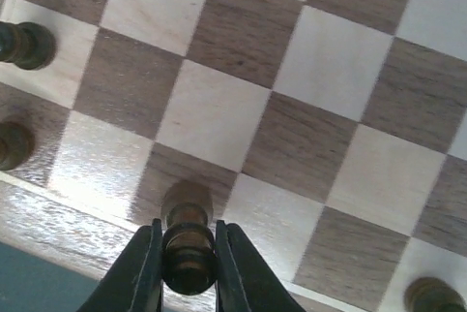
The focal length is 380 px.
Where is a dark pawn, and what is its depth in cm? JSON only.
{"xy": [17, 44], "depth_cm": 10.6}
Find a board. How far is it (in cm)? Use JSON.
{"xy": [191, 63], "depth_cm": 12.6}
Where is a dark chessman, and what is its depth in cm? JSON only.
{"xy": [189, 252], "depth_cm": 8.2}
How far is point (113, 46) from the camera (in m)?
0.13
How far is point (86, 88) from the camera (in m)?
0.13
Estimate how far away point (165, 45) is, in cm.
12.6
